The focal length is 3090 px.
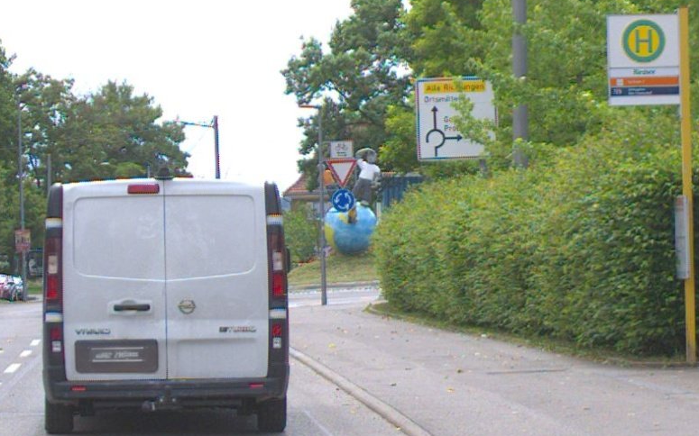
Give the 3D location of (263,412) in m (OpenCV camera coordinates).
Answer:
(-0.62, 1.40, 22.29)

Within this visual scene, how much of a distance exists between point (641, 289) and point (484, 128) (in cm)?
2455

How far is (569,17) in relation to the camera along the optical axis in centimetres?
4622

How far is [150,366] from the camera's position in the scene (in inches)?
877

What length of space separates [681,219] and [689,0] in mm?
5026

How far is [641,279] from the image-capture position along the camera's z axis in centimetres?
3230

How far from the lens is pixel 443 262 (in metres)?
55.0

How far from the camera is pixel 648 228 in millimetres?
32278

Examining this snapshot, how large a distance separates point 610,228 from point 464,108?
23.5 meters

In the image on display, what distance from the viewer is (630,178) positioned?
33.6 metres

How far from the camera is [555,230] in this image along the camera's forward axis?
39563 mm

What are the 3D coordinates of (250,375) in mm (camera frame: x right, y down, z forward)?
(-715, 1127, 22280)

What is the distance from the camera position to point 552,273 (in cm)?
4113

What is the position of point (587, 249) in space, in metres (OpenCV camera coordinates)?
(2.65, 0.34, 34.53)

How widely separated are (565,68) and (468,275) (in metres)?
4.14

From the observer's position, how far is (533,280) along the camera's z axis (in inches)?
1678
